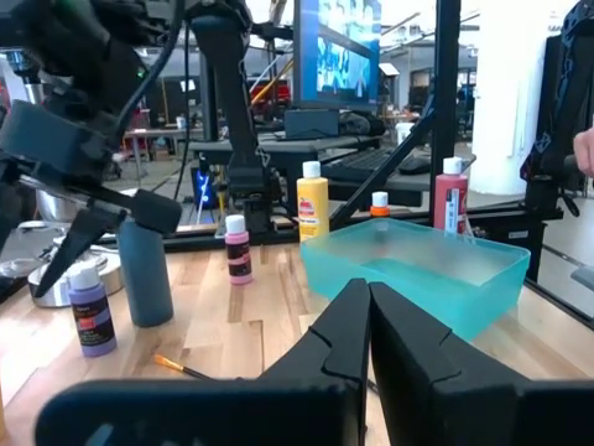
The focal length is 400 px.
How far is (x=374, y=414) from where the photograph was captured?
29.0cm

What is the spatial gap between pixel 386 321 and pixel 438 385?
0.026 m

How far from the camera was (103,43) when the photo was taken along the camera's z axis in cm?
29.7

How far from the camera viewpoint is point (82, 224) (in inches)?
12.66

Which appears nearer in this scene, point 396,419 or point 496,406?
point 496,406

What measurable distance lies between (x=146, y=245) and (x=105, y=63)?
0.215 meters

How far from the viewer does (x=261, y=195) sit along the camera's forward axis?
76.4cm

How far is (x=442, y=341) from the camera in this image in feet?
0.225

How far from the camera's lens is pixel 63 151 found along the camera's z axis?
0.916 feet

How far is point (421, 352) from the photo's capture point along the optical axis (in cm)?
6.5

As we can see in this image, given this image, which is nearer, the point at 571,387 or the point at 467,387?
the point at 571,387

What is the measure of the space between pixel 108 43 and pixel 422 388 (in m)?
0.333

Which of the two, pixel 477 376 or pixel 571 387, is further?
pixel 477 376

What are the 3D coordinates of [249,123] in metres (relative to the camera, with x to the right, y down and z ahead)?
(-0.076, -0.162, 0.664)

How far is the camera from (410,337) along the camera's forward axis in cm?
7.1

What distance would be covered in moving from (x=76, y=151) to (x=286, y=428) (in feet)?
0.961

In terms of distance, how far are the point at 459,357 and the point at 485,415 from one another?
0.074 feet

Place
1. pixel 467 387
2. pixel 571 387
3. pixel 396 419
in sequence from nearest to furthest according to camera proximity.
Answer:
pixel 571 387
pixel 467 387
pixel 396 419

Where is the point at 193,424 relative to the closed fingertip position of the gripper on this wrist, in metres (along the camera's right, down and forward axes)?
(-0.029, -0.002, -0.072)

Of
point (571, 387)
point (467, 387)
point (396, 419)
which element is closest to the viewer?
point (571, 387)

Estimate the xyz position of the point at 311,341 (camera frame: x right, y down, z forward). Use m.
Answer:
(0.003, 0.021, 0.071)

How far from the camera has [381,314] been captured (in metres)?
0.085

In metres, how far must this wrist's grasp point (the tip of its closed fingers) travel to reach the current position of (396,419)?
0.037

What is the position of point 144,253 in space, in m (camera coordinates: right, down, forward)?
(-0.169, 0.034, 0.462)

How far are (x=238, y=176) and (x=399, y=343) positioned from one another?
2.170ft
